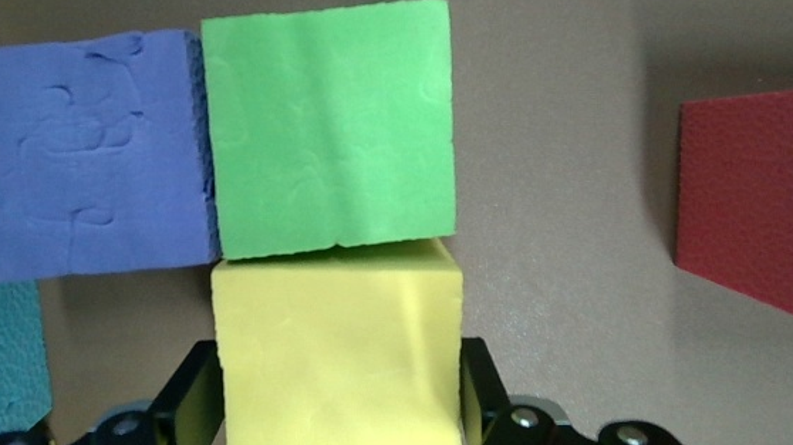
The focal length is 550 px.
### What's nearer the fingertips, the red block at (x=753, y=151) or the yellow block at (x=337, y=339)?
The yellow block.

### Work out how far the gripper fingertips are from the sky-blue block at (x=81, y=141). Round it.
9 centimetres.

